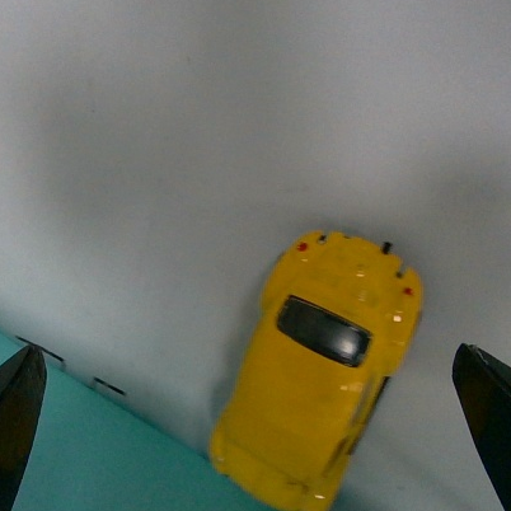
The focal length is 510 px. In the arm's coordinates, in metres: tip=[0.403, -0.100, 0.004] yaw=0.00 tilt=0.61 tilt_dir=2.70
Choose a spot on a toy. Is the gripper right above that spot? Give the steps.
Toy: pixel (341, 299)
Going straight down, the gripper lands at: (324, 276)
Gap right in the picture: about 0.006 m
Gap up in the picture: about -0.005 m
Picture right, in the arm's axes = (cos(yaw), sin(yaw)) = (cos(0.00), sin(0.00)) = (1.000, 0.000)
Picture up, in the arm's axes = (-sin(yaw), cos(yaw)) = (0.000, 1.000)
Move = gap right * picture right + gap up * picture up = 0.006 * (1.000, 0.000) + (-0.005) * (0.000, 1.000) = (0.006, -0.005) m
New position = tip + move = (0.403, -0.100) + (0.006, -0.005) = (0.409, -0.105) m
Distance to move = sqrt(0.006^2 + (-0.005)^2) = 0.008 m
Lined up (within 0.02 m)? 0.008 < 0.02, so yes
